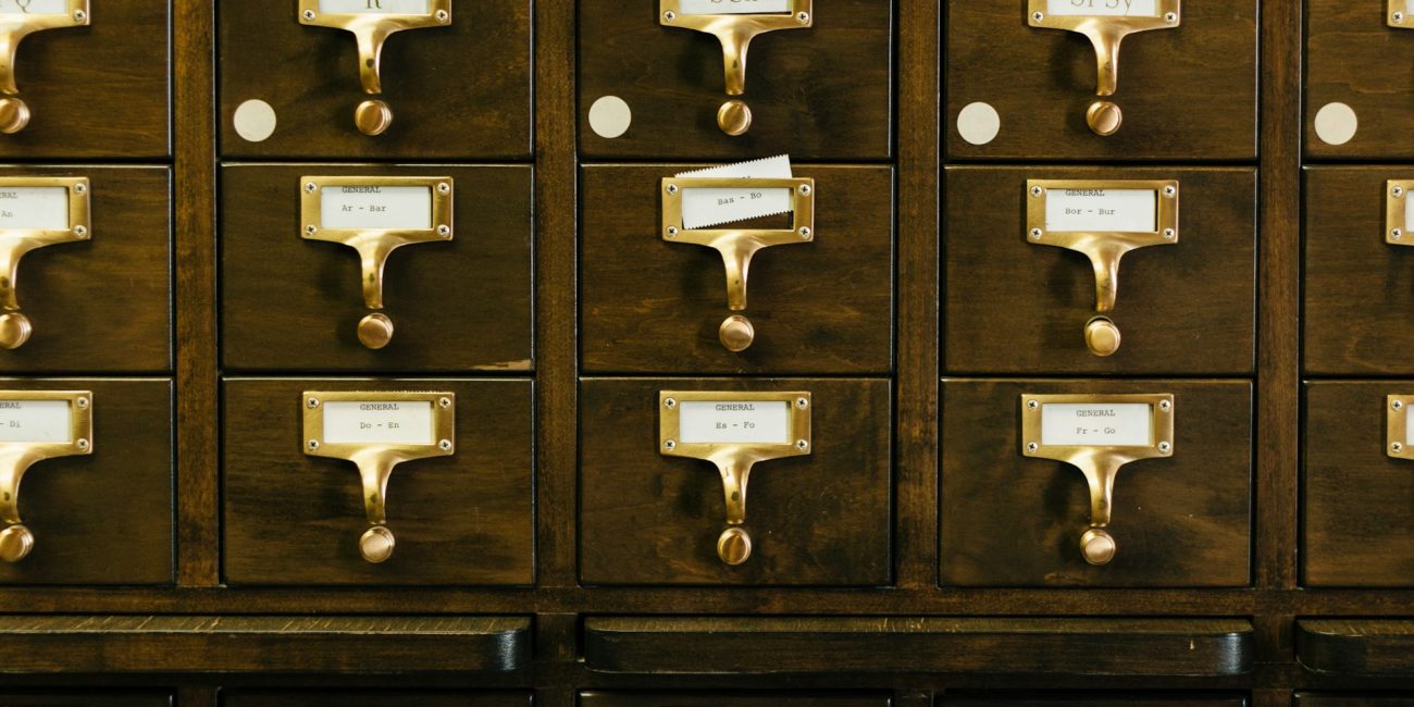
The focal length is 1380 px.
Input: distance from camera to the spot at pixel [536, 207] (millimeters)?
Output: 637 mm.
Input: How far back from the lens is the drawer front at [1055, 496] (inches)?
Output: 25.2 in.
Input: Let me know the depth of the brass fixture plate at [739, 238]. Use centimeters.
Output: 62.7 cm.
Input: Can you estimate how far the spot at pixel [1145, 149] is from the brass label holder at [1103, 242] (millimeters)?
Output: 49 mm.
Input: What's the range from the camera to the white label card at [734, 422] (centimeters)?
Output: 63.7 cm.
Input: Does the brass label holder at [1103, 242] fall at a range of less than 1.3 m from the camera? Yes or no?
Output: Yes.
